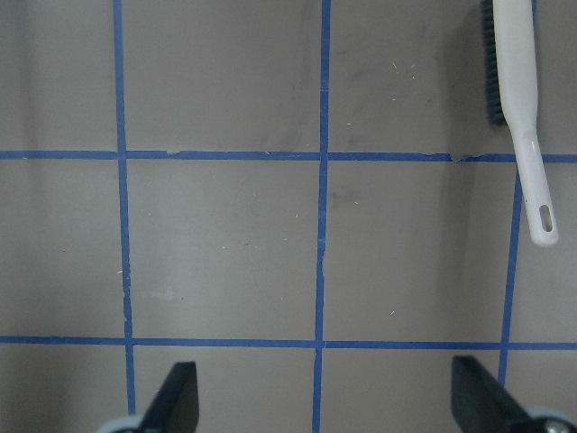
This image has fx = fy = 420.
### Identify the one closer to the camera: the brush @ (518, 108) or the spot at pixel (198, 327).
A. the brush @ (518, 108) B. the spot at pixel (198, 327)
A. the brush @ (518, 108)

